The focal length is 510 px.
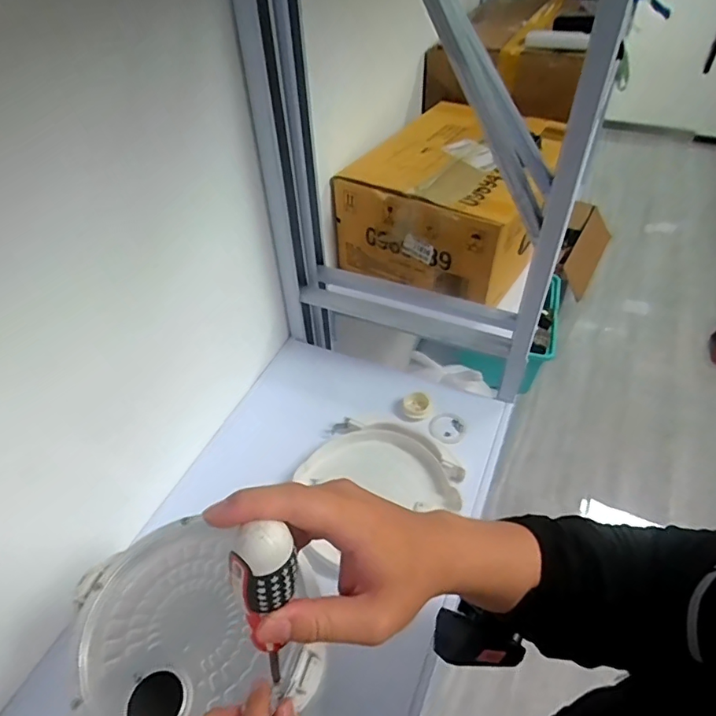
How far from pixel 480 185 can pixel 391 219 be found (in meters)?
0.177

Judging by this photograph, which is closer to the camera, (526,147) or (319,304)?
(526,147)

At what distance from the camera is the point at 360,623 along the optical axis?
0.895 ft

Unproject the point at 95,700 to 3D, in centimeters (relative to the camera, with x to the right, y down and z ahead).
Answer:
(-19.5, 25.5, 37.8)

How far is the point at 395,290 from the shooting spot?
2.915 ft

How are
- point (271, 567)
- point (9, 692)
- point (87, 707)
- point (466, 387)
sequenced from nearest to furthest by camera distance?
point (271, 567) → point (87, 707) → point (9, 692) → point (466, 387)

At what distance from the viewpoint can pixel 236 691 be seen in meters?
0.382

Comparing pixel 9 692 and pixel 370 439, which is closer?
pixel 9 692

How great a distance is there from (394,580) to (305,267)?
2.158ft

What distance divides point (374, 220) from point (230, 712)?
79.4 centimetres

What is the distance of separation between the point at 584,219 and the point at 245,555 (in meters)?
2.705

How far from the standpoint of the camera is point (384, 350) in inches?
69.29

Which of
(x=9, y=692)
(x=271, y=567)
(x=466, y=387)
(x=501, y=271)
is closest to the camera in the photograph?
(x=271, y=567)

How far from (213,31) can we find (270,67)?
7.7cm

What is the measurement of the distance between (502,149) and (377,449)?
1.429 ft

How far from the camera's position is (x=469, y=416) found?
85.6 centimetres

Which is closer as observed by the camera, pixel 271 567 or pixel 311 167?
pixel 271 567

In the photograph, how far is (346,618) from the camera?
0.272 m

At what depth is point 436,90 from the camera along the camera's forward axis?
3.923ft

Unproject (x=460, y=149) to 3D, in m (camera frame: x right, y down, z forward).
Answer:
(0.229, -0.463, 1.132)

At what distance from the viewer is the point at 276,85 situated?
25.81 inches

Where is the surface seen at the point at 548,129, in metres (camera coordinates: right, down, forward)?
(0.421, -0.506, 1.126)

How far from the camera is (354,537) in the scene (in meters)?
0.273
